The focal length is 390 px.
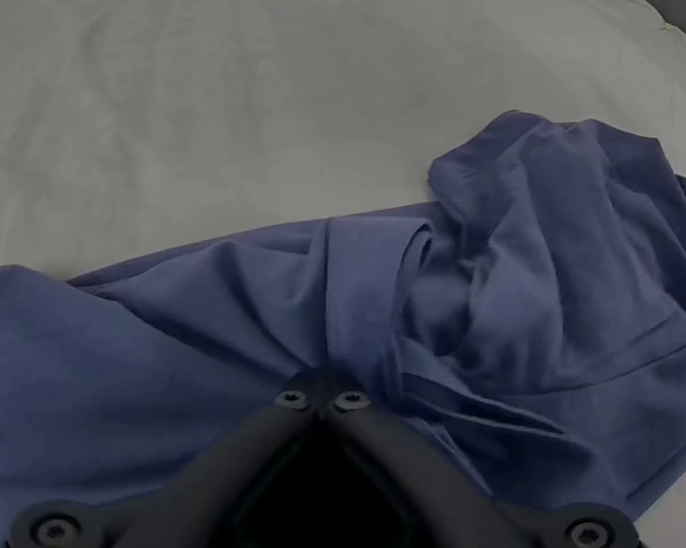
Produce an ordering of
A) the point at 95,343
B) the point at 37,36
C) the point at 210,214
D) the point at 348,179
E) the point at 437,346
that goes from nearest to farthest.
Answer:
the point at 95,343
the point at 437,346
the point at 210,214
the point at 348,179
the point at 37,36

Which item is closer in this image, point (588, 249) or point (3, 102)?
point (588, 249)

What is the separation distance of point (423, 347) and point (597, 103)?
0.325m

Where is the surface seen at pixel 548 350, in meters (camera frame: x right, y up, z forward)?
(0.074, -0.030, 0.130)

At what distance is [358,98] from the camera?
0.235 metres

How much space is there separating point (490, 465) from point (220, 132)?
0.205 meters

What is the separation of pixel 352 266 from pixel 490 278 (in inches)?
2.20

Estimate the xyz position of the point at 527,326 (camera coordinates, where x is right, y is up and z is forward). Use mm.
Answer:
(66, -21, 131)

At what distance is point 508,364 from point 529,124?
0.141m

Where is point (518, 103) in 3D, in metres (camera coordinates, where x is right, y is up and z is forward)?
(0.140, 0.129, 0.266)

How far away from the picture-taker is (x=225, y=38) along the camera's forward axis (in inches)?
10.15

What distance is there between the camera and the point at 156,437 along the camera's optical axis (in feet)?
0.367

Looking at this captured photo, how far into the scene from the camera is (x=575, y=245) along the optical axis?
148 millimetres

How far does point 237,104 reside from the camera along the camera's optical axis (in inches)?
8.44

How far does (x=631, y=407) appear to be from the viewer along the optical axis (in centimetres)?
12.6

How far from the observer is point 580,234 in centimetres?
15.0

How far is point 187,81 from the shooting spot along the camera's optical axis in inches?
8.75

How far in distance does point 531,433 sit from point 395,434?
0.065 metres

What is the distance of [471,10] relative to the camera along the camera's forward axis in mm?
370

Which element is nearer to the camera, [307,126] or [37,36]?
[307,126]

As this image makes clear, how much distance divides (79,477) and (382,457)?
0.102m

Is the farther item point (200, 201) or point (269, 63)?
point (269, 63)

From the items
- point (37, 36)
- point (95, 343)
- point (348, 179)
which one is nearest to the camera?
point (95, 343)
